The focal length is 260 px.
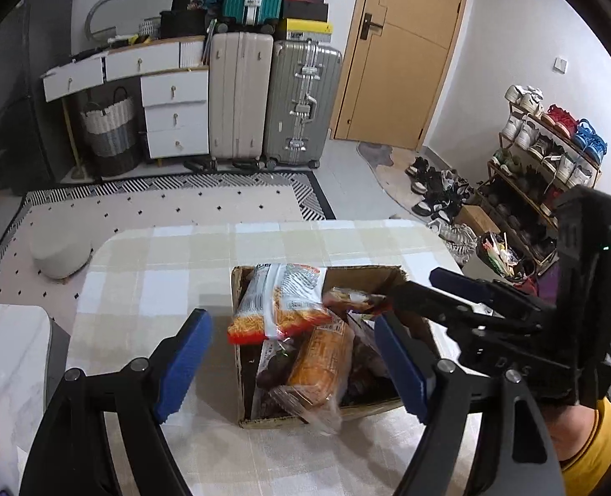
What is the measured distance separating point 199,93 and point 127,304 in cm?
136.8

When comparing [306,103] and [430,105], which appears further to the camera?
[430,105]

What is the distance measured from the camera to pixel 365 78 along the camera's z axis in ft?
5.796

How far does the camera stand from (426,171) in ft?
6.364

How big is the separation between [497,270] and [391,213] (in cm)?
79.3

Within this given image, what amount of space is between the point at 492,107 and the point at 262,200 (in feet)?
6.730

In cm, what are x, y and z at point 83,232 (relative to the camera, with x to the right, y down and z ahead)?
(-121.3, -8.2, 101.4)

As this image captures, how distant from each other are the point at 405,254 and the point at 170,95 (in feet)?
4.905

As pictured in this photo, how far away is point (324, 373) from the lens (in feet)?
0.659

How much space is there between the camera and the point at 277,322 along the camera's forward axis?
0.222 meters

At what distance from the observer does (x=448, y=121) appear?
206.5 cm

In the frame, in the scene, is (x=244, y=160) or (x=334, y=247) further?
(x=244, y=160)

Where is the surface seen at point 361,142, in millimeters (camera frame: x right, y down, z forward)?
(539, -1004, 2271)

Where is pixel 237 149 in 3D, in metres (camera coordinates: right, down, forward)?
(-0.443, -0.653, 1.566)

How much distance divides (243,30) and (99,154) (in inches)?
48.46

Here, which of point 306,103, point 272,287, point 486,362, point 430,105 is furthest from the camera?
point 430,105

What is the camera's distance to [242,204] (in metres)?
1.366

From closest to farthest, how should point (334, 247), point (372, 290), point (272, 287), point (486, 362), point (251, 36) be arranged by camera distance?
point (486, 362) < point (272, 287) < point (372, 290) < point (334, 247) < point (251, 36)

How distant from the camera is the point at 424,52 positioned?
159.9cm

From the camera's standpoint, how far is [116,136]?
121.2 centimetres

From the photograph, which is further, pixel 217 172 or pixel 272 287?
pixel 217 172

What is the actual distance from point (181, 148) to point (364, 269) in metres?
1.579

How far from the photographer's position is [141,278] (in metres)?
0.371
